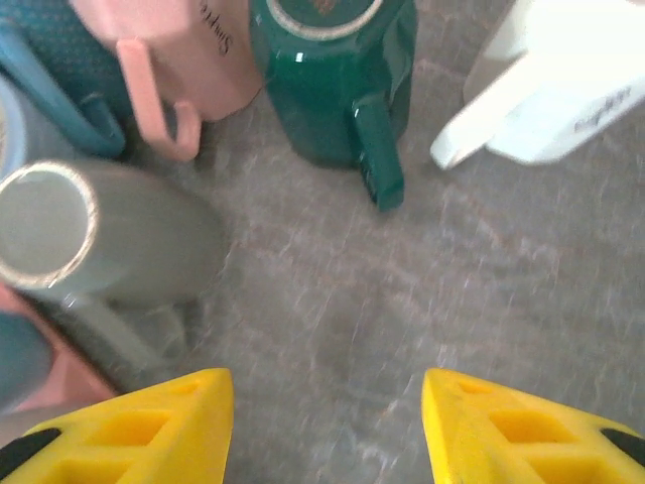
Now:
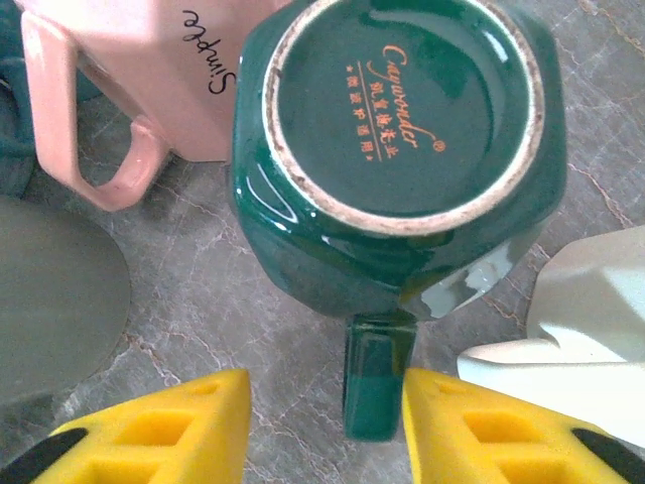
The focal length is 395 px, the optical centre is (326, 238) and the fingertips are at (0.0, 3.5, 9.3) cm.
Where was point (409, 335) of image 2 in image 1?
[382, 100]
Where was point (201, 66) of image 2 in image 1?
[212, 37]
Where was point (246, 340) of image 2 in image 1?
[301, 210]
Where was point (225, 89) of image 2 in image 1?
[227, 50]
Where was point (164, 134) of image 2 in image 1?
[197, 103]
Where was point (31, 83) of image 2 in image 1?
[129, 84]
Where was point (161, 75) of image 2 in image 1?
[194, 50]
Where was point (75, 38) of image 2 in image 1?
[148, 42]
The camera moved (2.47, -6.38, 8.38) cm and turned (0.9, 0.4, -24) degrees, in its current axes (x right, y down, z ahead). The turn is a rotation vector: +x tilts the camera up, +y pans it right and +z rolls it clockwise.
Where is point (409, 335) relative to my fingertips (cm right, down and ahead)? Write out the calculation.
In image 1: (382, 100)
Lens distortion: small
Without the rotation = (382, 100) rotated by (-0.9, -0.4, 24) degrees = (429, 141)
Disparity in y = 141 - 335 = -194 px
Pixels from centre = 141 - 238 = -97 px
Depth = (focal length × move down - pixels from centre × move ahead) / disparity = (395 × (-6.38) - (-97) × 8.38) / (-194) = (-2520.1 - (-812.86)) / (-194) = -1707.24 / (-194) = 8.8 cm
Right of the camera = (x - centre x) × depth / focal length = (409 - 326) × 8.8 / 395 = 1.8 cm
Down from the camera = (y - centre y) × depth / focal length = (335 - 238) × 8.8 / 395 = 2.2 cm
From the fingertips = (right, down, depth) - fingertips = (1.8, 2.2, 8.8) - (0.0, 3.5, 9.3) = (1.8, -1.3, -0.5) cm
Between the fingers? maybe
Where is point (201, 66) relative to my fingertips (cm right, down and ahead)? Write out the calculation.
In image 1: (212, 37)
Lens distortion: small
Without the rotation = (212, 37) rotated by (-0.9, -0.4, 24) degrees = (300, 15)
Disparity in x = 300 - 201 = 99 px
Pixels from centre = 300 - 326 = -26 px
Depth = (focal length × move right - pixels from centre × move ahead) / disparity = (395 × 2.47 - (-26) × 8.38) / 99 = (975.65 - (-217.88)) / 99 = 1193.53 / 99 = 12.1 cm
Right of the camera = (x - centre x) × depth / focal length = (201 - 326) × 12.1 / 395 = -3.8 cm
Down from the camera = (y - centre y) × depth / focal length = (66 - 238) × 12.1 / 395 = -5.3 cm
From the fingertips = (right, down, depth) - fingertips = (-3.8, -5.3, 12.1) - (0.0, 3.5, 9.3) = (-3.8, -8.8, 2.8) cm
Between the fingers? no
